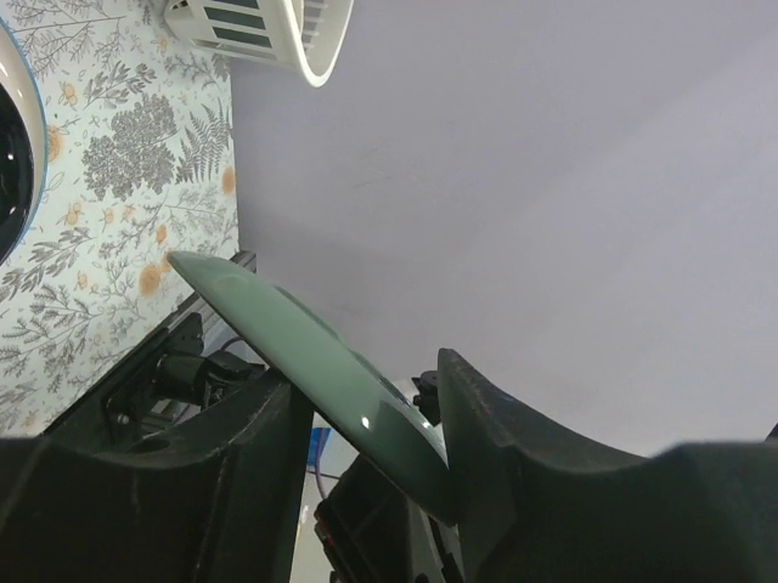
[request] Find: distance between gripper tips and the basket at (296, 35). (Unit: cm) No need to be exact.
[reply] 39 centimetres.
[request] Is the fingertip distance to the teal-green plate at (362, 406) shorter than 3 centimetres? Yes or no?
[reply] No.
